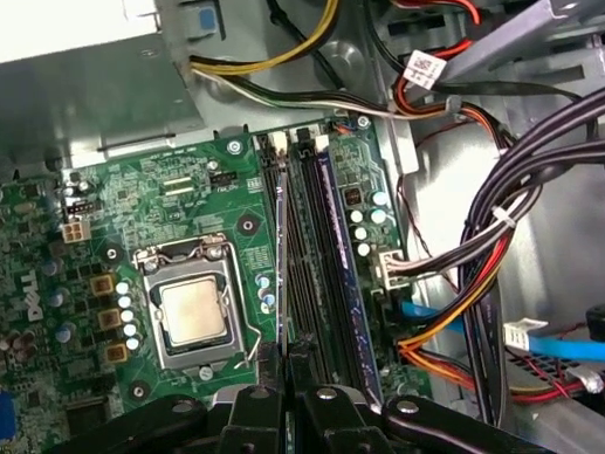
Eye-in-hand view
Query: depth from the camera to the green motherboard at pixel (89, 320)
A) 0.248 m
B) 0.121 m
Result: A) 0.248 m
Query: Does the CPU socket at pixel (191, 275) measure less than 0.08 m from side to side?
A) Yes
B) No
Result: A) Yes
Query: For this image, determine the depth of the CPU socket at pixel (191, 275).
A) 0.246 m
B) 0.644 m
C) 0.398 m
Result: A) 0.246 m
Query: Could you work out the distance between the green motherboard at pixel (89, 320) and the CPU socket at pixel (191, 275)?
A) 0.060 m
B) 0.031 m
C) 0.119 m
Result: A) 0.060 m
